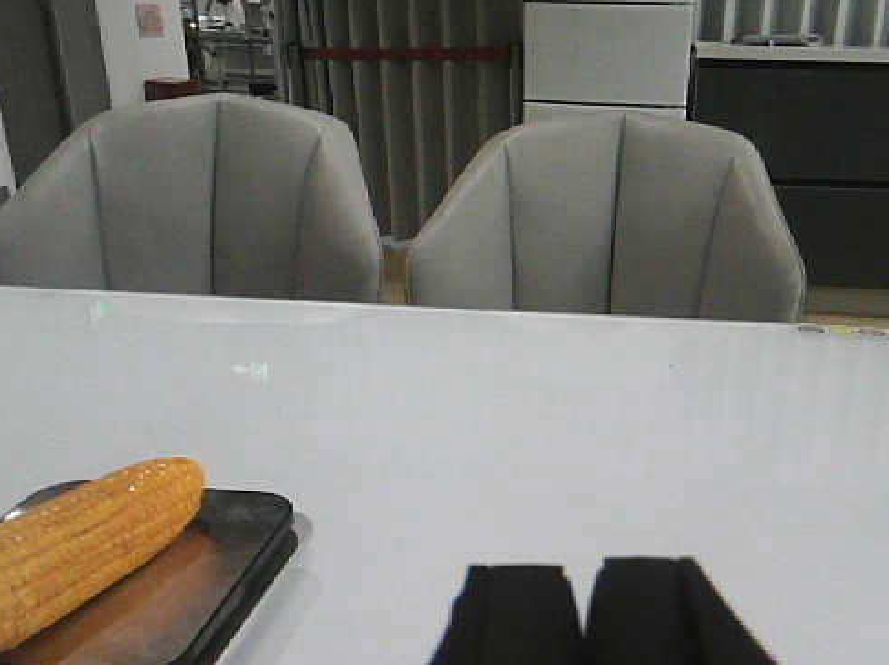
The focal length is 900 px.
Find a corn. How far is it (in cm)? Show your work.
Position in the image: (48, 559)
Endpoints: (54, 498), (106, 586)
Apparent size = √((106 - 54)² + (586 - 498)²) = 102 px
Physical size ≈ 4.3 cm
Depth = focal length · physical size / apparent size = 900 · 4.3 / 102 = 37.9 cm
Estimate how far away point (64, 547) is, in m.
0.363
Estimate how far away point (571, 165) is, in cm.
116.2
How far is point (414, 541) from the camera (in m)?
0.504
